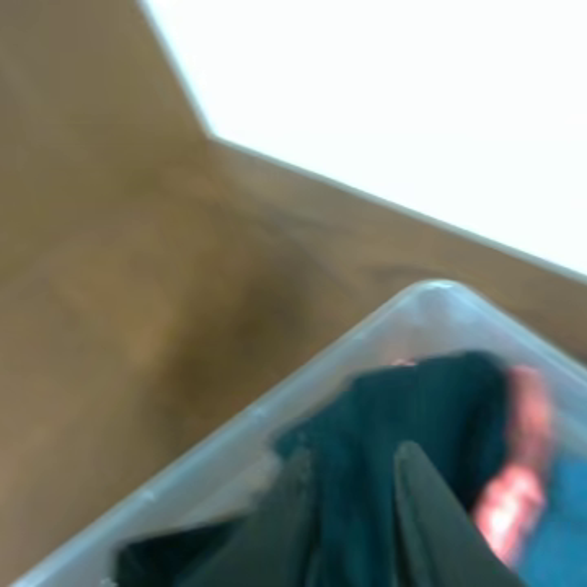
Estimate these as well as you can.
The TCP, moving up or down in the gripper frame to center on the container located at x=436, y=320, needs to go 9.9 cm down.
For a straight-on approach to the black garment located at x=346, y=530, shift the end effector 0.6 cm left and 14.3 cm down.
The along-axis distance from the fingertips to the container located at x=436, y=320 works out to 25.4 cm.
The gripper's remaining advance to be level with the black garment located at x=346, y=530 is 11.4 cm.
